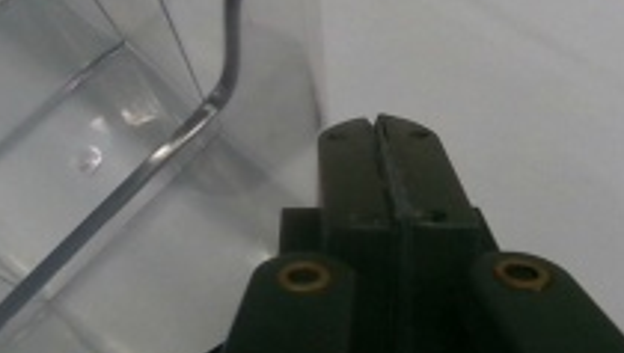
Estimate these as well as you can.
Could you estimate how far point (52, 1) is from the camera (millimeters)? Number only.
Answer: 188
Could you estimate how far point (462, 327) is from the camera (millimeters)? Number only.
Answer: 77
Could you estimate how far point (381, 295) is from the camera (millimeters)? Number only.
Answer: 79
Could you estimate how far point (524, 84) is from the camera (millimeters)? Number only.
Answer: 164
Could you estimate how far point (72, 268) is from the camera (millimeters)? Number only.
Answer: 153
Could you estimate how far point (295, 348) is from the camera (millimeters)? Number only.
Answer: 61
